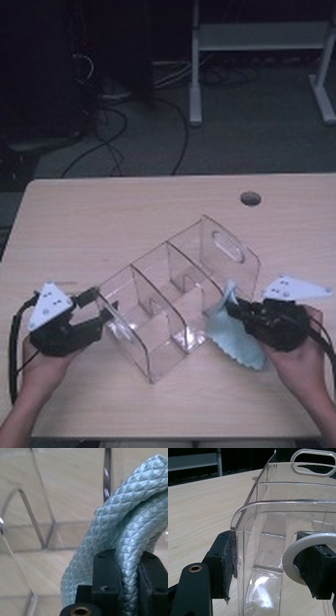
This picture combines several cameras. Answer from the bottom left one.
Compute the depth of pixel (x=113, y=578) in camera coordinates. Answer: 7.6 cm
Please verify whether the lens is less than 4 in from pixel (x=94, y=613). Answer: Yes
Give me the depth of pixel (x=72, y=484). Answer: 35.4 cm
